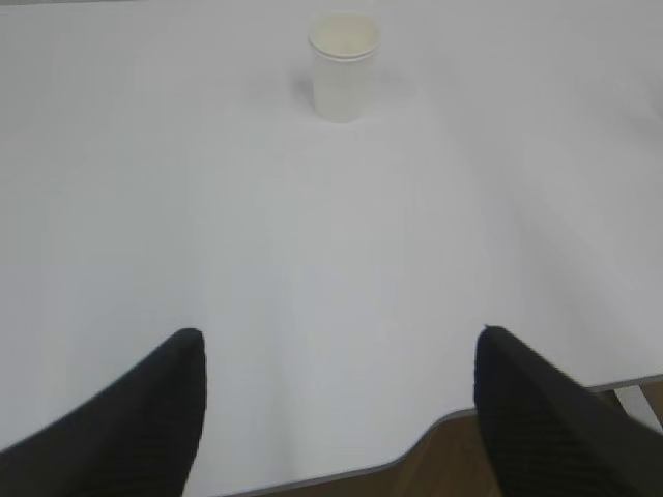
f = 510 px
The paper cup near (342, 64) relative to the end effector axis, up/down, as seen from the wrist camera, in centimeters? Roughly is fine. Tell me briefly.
I'd say 5 cm up.
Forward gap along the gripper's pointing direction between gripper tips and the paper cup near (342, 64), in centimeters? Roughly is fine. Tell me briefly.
40 cm from the fingertips.
